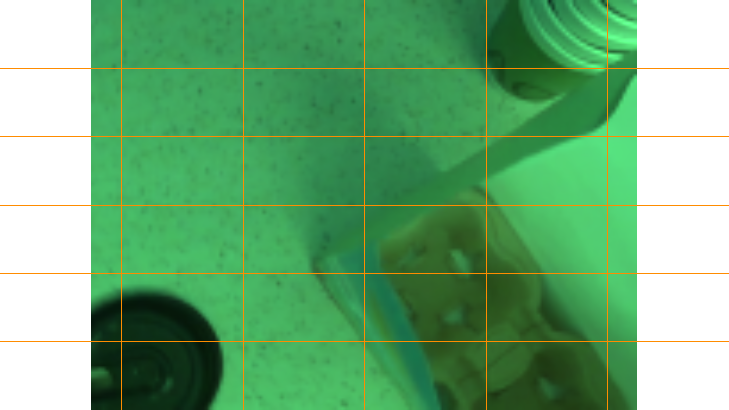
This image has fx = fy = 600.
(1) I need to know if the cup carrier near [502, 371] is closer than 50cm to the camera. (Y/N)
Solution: Y
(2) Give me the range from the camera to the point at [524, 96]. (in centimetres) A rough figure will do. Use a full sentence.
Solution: The z-distance from the camera to the point at [524, 96] is 39cm.
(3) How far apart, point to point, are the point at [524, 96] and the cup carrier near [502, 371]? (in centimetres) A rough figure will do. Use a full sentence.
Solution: The direct distance between the point at [524, 96] and the cup carrier near [502, 371] works out to 18cm.
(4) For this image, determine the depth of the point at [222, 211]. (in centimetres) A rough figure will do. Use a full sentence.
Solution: The distance from the camera to the point at [222, 211] is 38cm.
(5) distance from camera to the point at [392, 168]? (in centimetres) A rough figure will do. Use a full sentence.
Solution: The distance from the camera to the point at [392, 168] is 39cm.
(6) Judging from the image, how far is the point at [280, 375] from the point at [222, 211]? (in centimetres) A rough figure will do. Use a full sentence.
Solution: The 3D distance between the point at [280, 375] and the point at [222, 211] comes to 11cm.
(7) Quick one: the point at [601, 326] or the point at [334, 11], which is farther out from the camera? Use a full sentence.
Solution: In this photo, of the point at [334, 11] and the point at [601, 326], the more distant one is the point at [334, 11].
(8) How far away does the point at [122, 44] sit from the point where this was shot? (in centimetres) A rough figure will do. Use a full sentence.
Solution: The distance between the lens and the point at [122, 44] is 38cm.
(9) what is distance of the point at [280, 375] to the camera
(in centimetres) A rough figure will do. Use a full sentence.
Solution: In this image, the depth of the point at [280, 375] is roughly 37cm.
